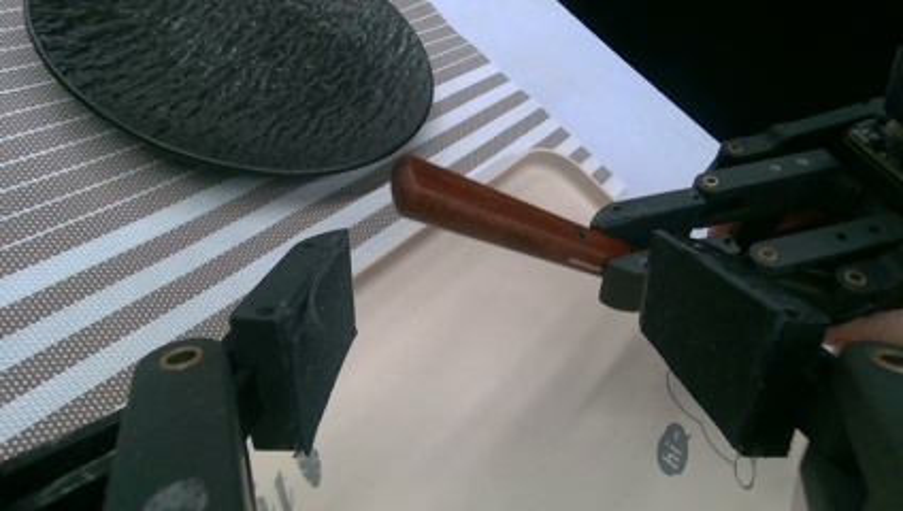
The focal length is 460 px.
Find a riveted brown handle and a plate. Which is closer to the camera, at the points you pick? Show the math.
Riveted brown handle: pixel (444, 199), depth ≈ 11.6 cm
Plate: pixel (273, 88), depth ≈ 26.3 cm
Compare the depths: 11.6 < 26.3
Closer: riveted brown handle
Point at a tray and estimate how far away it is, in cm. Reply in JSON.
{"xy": [503, 409], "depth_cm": 22.4}
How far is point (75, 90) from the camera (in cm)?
19.9
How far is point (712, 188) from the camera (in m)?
0.163
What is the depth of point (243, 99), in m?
0.251
